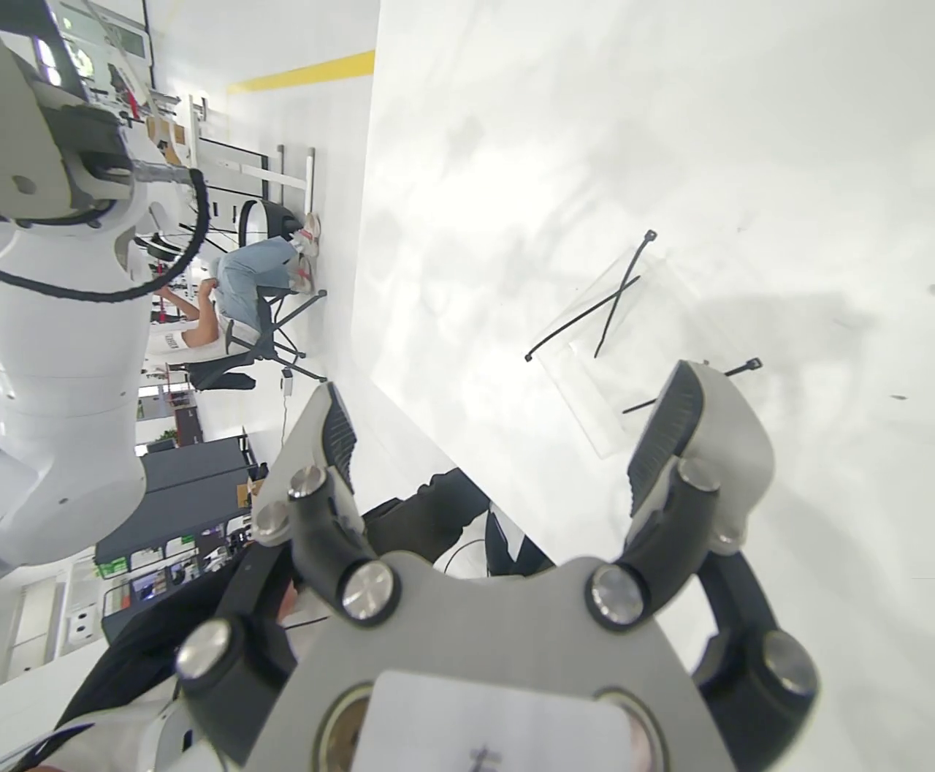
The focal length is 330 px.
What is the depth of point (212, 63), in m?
3.668
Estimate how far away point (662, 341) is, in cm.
20.7
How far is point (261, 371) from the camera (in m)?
3.970
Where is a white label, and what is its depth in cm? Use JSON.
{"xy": [424, 722], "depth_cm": 4.6}
